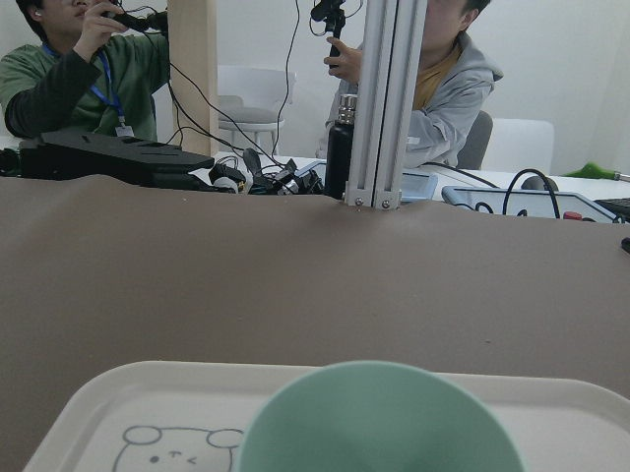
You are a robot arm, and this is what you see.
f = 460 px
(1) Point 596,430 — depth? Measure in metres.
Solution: Maybe 0.252 m.
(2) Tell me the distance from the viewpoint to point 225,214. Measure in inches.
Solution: I'd say 20.7 in.
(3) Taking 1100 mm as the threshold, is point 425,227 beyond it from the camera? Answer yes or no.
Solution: no
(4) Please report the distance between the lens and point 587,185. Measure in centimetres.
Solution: 120.4 cm, roughly.
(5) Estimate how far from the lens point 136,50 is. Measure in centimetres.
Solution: About 137.4 cm.
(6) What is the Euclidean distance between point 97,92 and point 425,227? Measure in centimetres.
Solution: Roughly 118.6 cm in a straight line.
